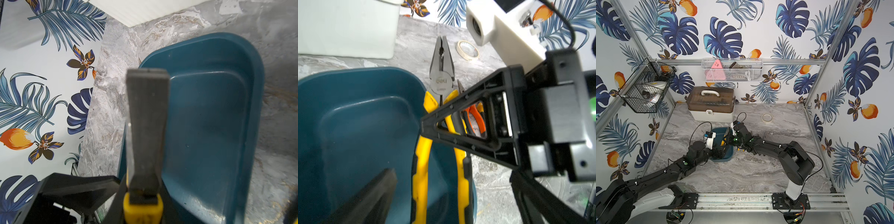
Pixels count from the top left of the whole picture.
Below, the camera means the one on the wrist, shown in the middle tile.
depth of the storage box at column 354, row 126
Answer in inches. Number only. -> 8.0
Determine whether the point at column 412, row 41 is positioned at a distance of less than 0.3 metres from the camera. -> no
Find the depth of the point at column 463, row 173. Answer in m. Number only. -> 0.120
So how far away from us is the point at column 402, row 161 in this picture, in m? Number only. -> 0.205
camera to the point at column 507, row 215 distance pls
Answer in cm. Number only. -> 22.8
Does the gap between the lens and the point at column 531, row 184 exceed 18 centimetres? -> no
